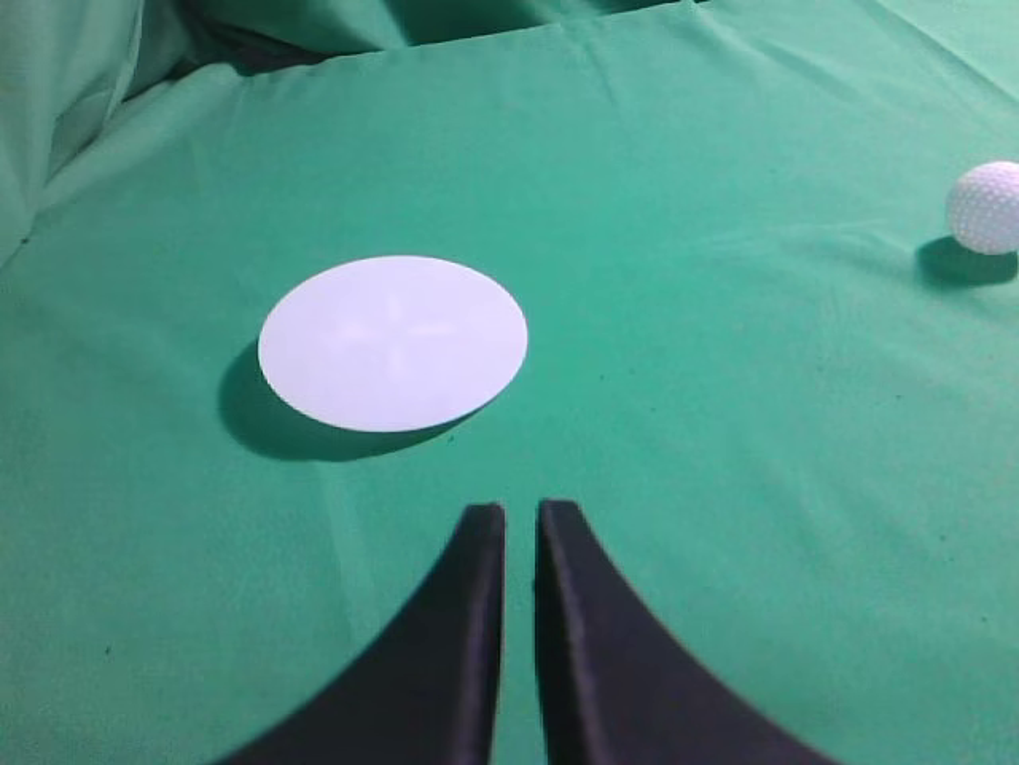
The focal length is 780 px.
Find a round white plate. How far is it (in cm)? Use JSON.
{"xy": [398, 343], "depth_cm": 34.5}
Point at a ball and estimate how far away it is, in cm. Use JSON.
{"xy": [984, 195], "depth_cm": 33.0}
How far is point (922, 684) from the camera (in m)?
0.217
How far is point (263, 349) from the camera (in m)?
0.342
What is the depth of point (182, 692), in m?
0.241
